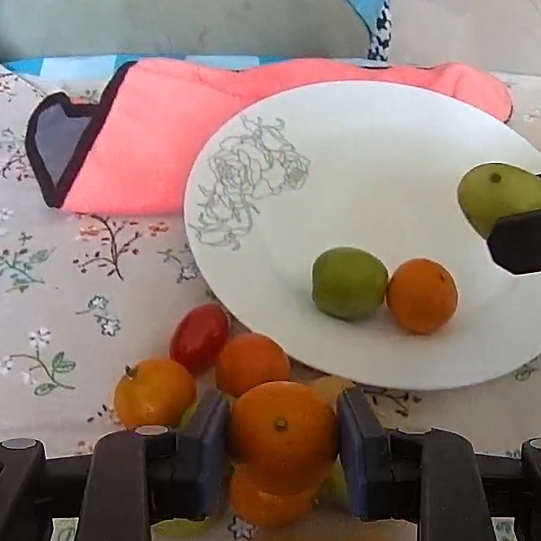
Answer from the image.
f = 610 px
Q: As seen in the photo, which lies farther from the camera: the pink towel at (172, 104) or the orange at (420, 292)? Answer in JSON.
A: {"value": "pink towel"}
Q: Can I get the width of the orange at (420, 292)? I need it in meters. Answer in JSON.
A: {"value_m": 0.030}
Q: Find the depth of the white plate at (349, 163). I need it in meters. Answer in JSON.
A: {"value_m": 0.330}
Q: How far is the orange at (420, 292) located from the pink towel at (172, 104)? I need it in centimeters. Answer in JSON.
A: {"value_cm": 18.1}
